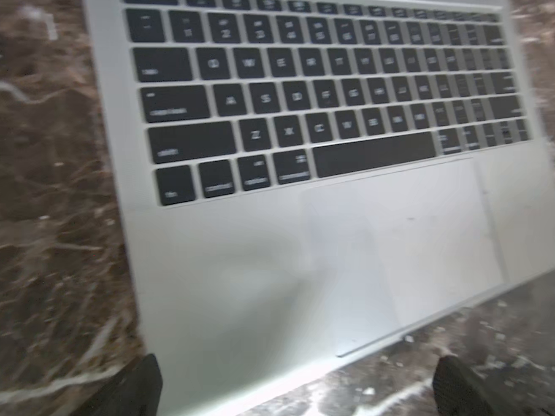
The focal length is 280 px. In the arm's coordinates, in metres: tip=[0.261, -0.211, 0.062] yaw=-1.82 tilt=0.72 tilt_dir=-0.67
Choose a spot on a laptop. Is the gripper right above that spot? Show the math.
Laptop: at (338, 190)
Where the gripper would land: (262, 339)
Error right in the image ≈ 0.041 m
Error up in the image ≈ 0.072 m
Image right, in the arm's axes = (cos(yaw), sin(yaw)) = (cos(-1.82), sin(-1.82)) = (-0.247, -0.969)
Image up, in the arm's axes = (-sin(yaw), cos(yaw)) = (0.969, -0.247)
Move = error right × image right + error up × image up = 0.041 × (-0.247, -0.969) + 0.072 × (0.969, -0.247) = (0.060, -0.058) m
Target = tip + move = (0.261, -0.211) + (0.060, -0.058) = (0.321, -0.269) m
Length of the move = √(0.060² + (-0.058)²) = 0.083 m
Lined up (within 0.02 m)? 0.083 ≥ 0.02, so no
